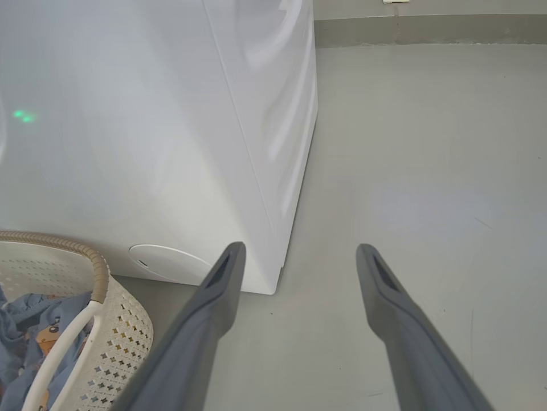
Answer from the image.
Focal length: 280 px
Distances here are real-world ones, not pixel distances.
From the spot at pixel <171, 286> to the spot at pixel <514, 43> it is 94.6cm.
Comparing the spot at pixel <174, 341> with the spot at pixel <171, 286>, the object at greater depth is the spot at pixel <171, 286>.
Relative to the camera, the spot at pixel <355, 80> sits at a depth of 65.8cm.
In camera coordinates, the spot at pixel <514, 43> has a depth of 65.6cm.
